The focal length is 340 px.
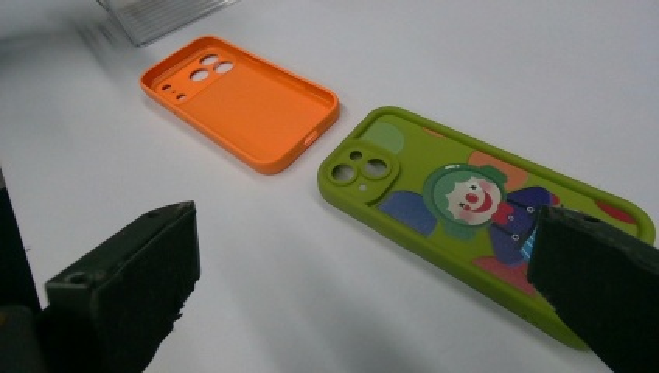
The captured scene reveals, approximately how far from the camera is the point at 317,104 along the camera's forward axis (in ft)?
0.767

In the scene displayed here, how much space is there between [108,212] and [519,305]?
0.744 ft

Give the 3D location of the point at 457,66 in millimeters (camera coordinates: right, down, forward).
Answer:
(93, -87, 244)

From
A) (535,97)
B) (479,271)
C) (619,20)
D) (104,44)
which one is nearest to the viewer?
(479,271)

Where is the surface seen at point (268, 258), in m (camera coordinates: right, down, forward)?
(-0.031, 0.037, 0.174)

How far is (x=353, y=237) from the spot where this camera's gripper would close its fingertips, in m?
0.067

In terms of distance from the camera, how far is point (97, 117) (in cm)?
26.1

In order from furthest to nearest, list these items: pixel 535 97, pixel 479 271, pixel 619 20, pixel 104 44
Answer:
pixel 104 44
pixel 619 20
pixel 535 97
pixel 479 271

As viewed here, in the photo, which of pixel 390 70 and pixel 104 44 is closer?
pixel 390 70

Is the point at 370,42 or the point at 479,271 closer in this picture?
the point at 479,271

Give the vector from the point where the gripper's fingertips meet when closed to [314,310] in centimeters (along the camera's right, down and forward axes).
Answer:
(-1.6, 5.1, 4.4)

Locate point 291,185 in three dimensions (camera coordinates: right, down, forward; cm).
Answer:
(-2.2, 0.0, 20.0)

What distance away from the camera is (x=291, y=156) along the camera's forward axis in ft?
0.677

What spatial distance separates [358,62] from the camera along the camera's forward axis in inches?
10.28

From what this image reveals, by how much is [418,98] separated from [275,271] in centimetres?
14.7

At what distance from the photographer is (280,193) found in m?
0.197

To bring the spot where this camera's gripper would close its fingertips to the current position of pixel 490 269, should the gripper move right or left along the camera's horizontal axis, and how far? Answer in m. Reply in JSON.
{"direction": "right", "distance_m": 0.062}

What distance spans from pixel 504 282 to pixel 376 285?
5.5 centimetres

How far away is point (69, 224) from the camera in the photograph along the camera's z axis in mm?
204

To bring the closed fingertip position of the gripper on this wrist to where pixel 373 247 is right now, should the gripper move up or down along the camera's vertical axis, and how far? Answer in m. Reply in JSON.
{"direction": "down", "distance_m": 0.025}

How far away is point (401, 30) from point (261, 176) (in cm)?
17.6

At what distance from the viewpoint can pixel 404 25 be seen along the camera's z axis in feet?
0.929

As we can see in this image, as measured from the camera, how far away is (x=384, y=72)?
0.822 feet

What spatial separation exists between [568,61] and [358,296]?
0.218m

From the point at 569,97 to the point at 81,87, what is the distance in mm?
375

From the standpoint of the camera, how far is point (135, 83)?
11.08 inches

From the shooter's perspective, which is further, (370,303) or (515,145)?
(515,145)
